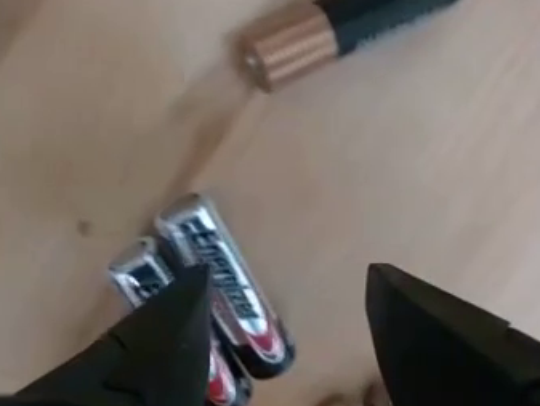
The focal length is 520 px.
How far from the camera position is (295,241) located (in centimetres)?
13.2

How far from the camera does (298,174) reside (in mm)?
127

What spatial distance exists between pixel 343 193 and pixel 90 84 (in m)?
0.066

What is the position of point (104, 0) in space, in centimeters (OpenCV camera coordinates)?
(-3.3, -4.1, 10.2)

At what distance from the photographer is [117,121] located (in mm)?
110

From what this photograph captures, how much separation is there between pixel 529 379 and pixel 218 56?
0.083 metres

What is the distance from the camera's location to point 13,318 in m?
0.116

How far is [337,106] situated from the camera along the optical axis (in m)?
0.125

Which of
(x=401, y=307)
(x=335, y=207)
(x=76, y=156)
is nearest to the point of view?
(x=401, y=307)

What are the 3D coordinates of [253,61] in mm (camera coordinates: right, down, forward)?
(-3, -30, 109)

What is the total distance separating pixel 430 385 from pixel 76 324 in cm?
8.1

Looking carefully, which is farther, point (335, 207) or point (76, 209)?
point (335, 207)

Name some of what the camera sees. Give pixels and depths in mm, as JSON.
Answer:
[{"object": "black-and-copper battery", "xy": [353, 15], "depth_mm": 107}]

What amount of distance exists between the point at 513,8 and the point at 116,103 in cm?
9.9

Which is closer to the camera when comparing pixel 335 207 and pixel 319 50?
pixel 319 50

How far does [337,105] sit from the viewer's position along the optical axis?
125mm

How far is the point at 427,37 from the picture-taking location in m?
0.127

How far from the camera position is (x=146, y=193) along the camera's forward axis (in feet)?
0.383
